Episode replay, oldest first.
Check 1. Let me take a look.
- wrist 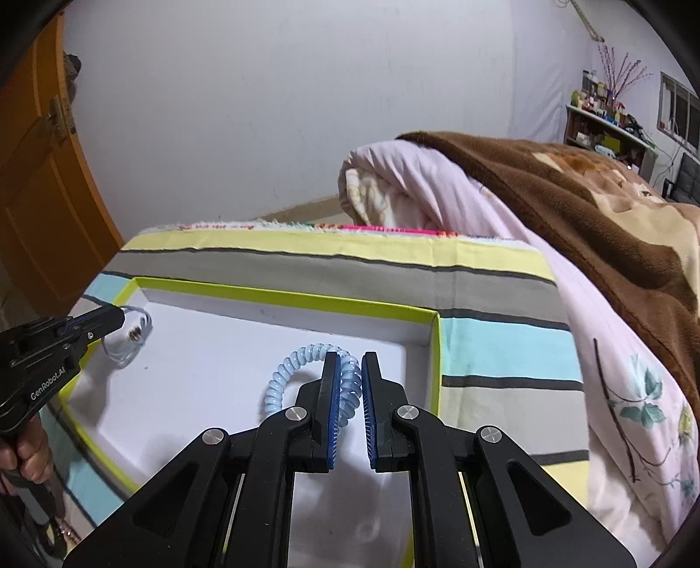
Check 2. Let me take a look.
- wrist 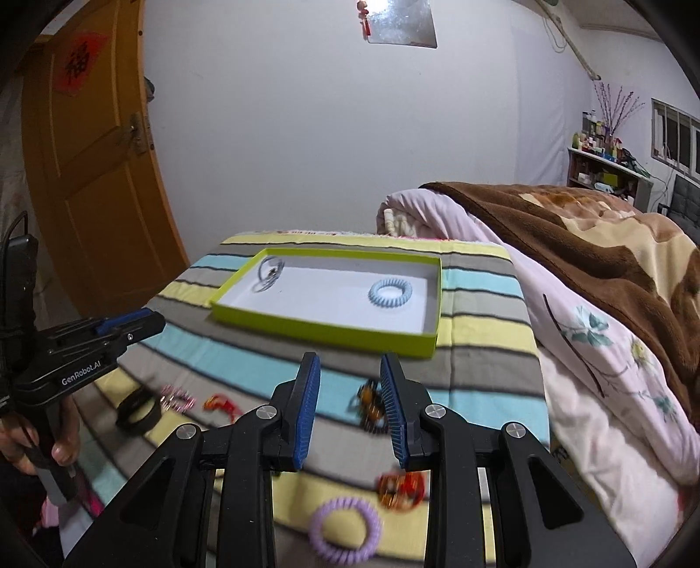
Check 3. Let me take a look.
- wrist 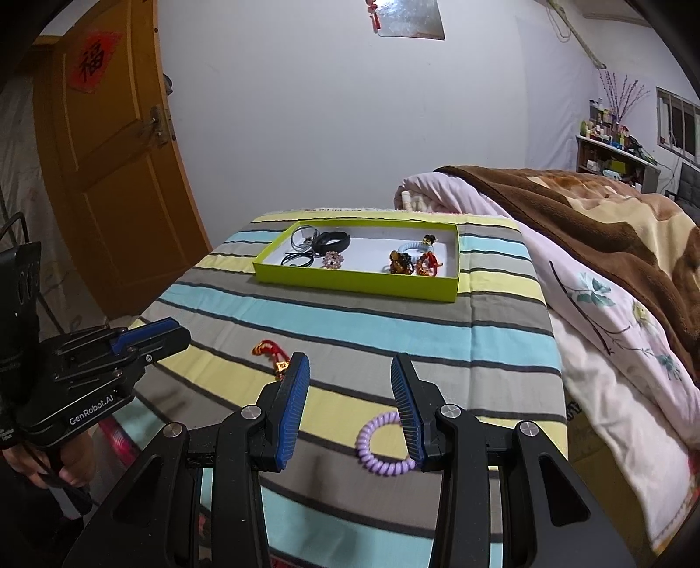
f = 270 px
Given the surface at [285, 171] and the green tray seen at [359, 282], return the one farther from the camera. the surface at [285, 171]
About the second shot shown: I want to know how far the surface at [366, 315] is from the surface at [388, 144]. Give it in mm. 1227 mm
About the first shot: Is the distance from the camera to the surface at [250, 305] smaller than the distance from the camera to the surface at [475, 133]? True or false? true
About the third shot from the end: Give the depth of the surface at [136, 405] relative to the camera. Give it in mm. 146 mm
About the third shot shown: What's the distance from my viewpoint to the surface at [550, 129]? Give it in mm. 1256 mm
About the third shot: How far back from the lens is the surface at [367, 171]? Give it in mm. 1339 mm
